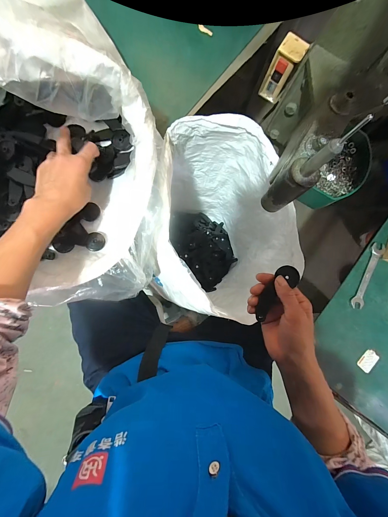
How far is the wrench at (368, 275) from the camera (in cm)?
46.5
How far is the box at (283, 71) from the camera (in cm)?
43.3
